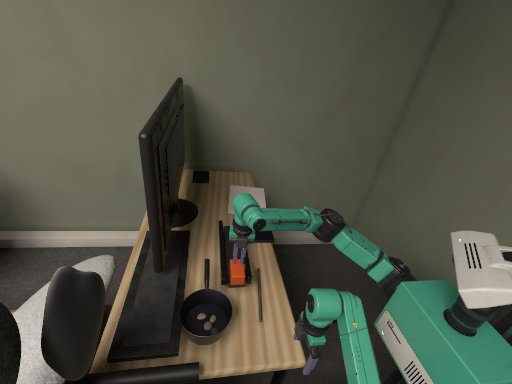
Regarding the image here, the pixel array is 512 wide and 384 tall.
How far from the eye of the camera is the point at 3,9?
4.416 feet

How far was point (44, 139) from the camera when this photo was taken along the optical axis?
172.7 cm

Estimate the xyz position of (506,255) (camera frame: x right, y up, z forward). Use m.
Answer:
(0.509, -0.129, 0.507)

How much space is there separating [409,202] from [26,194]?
2.967 m

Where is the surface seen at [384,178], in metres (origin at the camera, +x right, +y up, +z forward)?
(1.149, 0.121, 2.228)

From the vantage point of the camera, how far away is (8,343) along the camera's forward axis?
505 millimetres

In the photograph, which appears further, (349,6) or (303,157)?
(303,157)

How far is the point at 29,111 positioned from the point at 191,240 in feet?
4.621

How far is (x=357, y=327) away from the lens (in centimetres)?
55.4

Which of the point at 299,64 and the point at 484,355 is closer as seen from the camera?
the point at 484,355

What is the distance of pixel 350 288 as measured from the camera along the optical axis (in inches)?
83.54

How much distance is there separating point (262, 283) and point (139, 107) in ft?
4.651

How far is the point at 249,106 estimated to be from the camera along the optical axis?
1823 mm

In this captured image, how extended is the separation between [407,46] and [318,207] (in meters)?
1.441

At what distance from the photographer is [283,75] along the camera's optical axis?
1745 millimetres

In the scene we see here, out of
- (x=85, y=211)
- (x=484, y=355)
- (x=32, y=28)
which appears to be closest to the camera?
(x=484, y=355)

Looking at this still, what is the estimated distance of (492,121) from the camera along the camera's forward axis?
139.9 centimetres

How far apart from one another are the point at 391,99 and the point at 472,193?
2.967 ft

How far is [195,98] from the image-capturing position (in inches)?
68.36

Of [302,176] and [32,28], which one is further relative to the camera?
[302,176]

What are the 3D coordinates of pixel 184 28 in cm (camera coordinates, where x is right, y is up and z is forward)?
(-43.4, 99.3, 151.4)

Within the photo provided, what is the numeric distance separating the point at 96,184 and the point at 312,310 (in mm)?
1991

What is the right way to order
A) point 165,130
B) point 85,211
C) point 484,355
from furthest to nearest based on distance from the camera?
1. point 85,211
2. point 165,130
3. point 484,355
